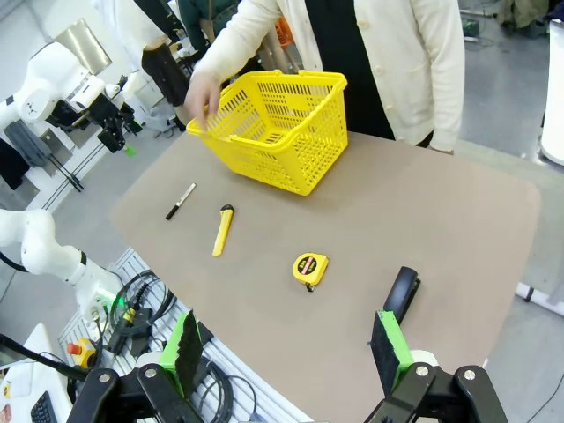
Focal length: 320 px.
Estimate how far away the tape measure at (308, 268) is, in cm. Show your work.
Physical size ≈ 6.1 cm
Opposite edges: (302, 282), (316, 253)
Size in pixels = √((316 − 302)² + (282 − 253)²) = 32 px
Depth = focal length × physical size ÷ size in pixels = 320 × 6.1 ÷ 32 = 61.0 cm
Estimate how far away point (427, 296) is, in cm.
48.1
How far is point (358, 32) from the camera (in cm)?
56.6
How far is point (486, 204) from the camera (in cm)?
50.7
